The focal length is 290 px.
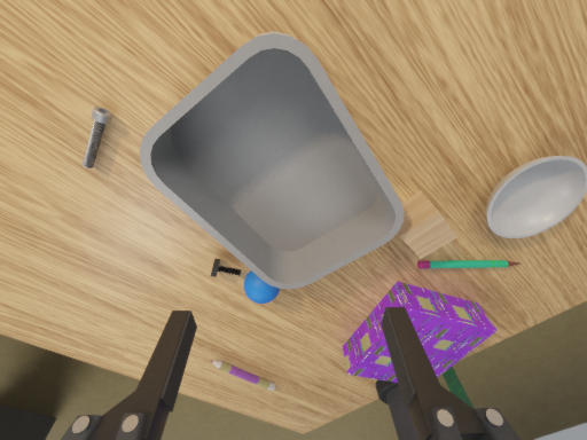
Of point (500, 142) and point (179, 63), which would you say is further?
point (500, 142)

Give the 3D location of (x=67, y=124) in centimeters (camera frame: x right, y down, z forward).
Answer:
(-17.7, -7.5, 22.4)

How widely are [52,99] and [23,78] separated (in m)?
0.019

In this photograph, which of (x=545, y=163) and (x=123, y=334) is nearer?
(x=545, y=163)

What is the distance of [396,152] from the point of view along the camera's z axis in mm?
252

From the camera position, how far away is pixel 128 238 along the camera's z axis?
0.289 metres

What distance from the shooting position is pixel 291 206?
275 mm

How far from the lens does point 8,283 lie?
31.5 cm

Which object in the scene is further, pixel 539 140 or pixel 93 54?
pixel 539 140

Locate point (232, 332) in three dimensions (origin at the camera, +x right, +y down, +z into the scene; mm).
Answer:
(-83, 152, 386)

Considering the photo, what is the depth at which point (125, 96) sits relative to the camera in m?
0.215

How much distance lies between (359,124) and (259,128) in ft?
0.270

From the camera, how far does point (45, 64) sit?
0.659 ft

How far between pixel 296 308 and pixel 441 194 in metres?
0.216

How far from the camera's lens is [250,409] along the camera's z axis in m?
0.517

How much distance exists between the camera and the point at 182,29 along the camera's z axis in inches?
7.62

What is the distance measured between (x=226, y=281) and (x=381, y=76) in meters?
0.257
